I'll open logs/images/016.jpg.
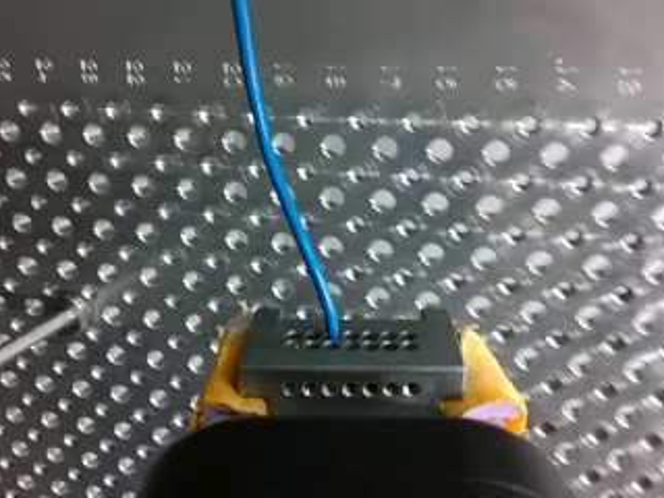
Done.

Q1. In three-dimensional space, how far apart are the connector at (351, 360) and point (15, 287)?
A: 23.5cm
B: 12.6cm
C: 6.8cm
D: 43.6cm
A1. A

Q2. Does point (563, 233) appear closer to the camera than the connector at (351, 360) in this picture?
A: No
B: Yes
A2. A

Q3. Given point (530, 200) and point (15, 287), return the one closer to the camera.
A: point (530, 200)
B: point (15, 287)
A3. A

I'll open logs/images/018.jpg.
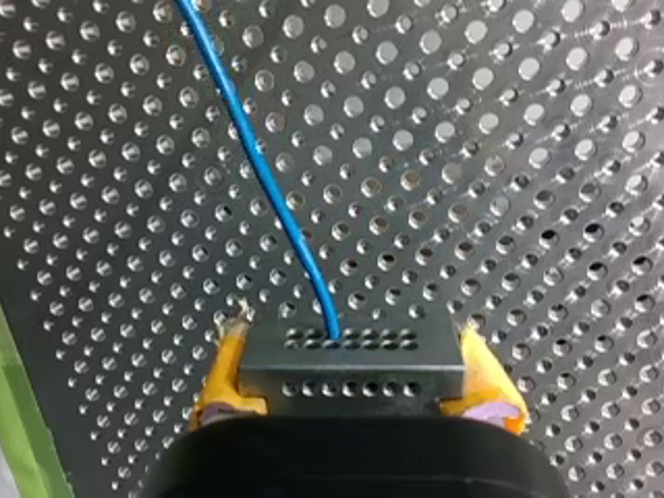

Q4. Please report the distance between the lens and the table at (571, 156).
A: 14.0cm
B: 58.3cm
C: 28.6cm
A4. C

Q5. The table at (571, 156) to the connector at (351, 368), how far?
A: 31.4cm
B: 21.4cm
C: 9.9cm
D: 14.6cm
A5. B

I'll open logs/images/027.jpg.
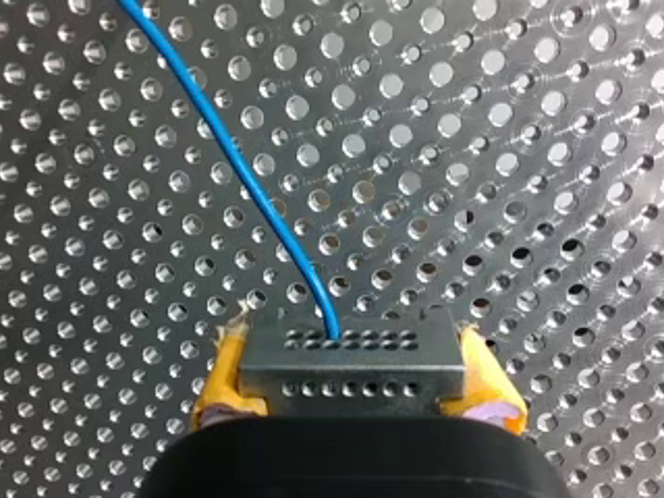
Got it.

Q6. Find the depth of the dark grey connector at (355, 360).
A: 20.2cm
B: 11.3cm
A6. B

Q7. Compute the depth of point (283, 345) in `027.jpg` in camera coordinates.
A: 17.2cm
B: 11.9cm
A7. B

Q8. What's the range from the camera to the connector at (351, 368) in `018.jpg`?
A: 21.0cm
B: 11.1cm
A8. B

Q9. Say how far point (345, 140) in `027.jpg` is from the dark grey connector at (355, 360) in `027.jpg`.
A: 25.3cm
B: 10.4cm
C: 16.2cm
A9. C

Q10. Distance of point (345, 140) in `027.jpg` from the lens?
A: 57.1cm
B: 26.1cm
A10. B

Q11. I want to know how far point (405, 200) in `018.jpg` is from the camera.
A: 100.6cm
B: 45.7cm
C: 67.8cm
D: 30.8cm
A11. D

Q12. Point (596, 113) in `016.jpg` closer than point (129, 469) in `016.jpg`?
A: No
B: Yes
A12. B

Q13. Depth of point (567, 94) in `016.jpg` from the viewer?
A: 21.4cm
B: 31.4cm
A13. A

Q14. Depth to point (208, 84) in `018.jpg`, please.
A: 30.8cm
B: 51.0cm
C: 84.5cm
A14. A

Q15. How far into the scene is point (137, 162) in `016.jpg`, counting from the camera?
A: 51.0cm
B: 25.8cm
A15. B

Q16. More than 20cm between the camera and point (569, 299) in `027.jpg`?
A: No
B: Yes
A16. B

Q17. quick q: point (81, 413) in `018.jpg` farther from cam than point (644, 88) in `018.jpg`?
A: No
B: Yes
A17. B

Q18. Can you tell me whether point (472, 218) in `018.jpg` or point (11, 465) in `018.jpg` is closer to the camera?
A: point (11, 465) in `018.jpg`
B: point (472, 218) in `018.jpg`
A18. B

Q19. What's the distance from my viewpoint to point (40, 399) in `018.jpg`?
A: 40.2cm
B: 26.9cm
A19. A

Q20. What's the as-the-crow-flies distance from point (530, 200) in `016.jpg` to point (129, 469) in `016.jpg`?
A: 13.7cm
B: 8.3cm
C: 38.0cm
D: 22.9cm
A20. D

